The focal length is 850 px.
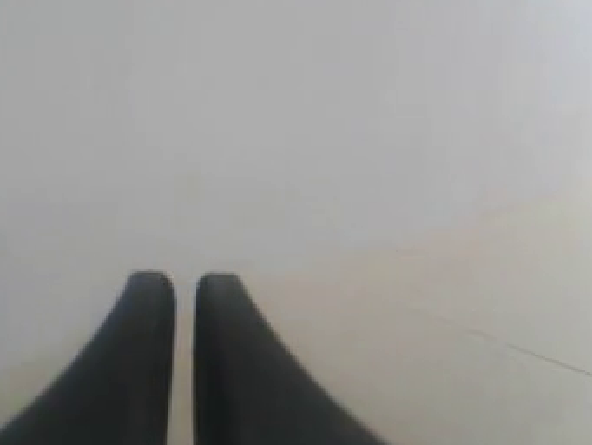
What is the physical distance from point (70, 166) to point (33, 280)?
11.8 cm

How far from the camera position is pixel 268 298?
1045 millimetres

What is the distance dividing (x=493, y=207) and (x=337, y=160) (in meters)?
0.370

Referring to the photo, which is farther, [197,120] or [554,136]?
[554,136]

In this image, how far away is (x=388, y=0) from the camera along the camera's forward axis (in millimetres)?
1012

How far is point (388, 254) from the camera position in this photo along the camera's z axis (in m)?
1.201

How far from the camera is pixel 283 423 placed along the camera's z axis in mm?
78

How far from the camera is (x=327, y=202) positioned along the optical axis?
3.532ft

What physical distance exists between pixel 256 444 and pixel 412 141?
42.94 inches

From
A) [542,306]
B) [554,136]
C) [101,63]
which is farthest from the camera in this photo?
[554,136]

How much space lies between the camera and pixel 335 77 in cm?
100.0

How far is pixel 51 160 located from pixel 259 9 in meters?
0.275

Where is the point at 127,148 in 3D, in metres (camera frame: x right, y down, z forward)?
(-0.167, -0.072, 0.835)

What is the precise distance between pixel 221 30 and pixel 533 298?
20.02 inches

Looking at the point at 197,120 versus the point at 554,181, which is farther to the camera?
the point at 554,181

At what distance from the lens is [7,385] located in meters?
0.815

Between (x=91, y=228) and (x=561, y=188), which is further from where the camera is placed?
(x=561, y=188)

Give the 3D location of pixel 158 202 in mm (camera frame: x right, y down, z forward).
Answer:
(-143, -20, 888)

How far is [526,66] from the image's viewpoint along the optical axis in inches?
49.48

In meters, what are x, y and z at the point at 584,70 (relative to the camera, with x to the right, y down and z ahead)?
(0.440, -0.236, 1.365)

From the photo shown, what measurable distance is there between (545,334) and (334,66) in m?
0.372

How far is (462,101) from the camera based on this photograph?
3.887 ft

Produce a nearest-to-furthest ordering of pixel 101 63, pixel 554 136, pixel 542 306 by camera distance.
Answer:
pixel 101 63
pixel 542 306
pixel 554 136
